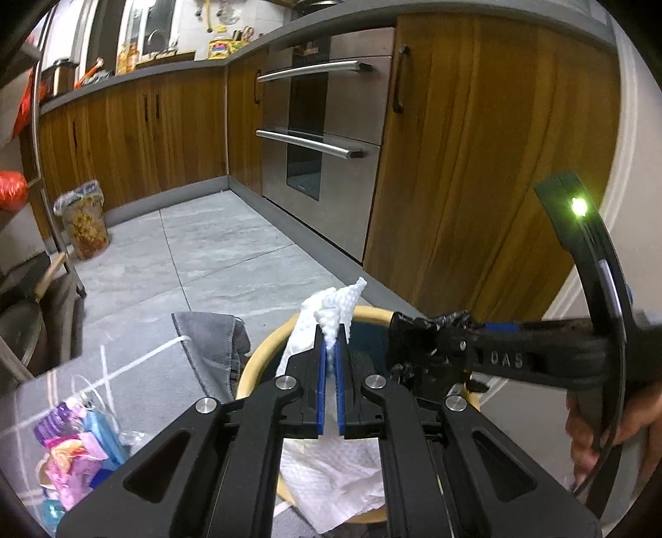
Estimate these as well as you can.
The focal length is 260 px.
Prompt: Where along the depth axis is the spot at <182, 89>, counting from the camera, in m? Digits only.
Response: 0.871

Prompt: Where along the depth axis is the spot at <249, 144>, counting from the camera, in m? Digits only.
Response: 0.983

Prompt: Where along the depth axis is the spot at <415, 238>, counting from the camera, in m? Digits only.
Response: 0.507

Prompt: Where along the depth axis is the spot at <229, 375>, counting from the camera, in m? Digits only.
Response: 0.366

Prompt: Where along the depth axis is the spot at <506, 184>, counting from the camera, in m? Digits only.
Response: 0.317

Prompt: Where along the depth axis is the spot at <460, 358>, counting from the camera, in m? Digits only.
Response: 0.152

